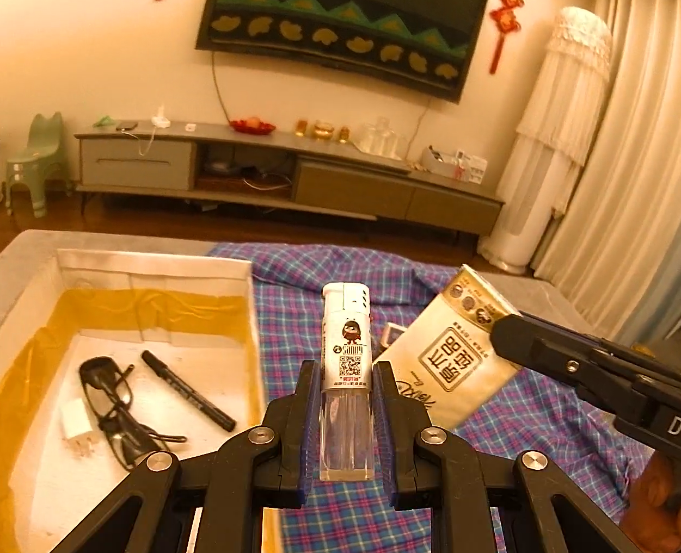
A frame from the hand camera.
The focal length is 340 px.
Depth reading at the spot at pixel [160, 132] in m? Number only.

1.25

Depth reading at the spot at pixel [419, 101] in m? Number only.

1.69

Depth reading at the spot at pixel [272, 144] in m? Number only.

1.39

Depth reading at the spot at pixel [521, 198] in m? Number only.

1.72

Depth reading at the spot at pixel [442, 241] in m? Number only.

2.01

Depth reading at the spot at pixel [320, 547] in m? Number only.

0.21

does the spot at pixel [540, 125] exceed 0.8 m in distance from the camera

yes

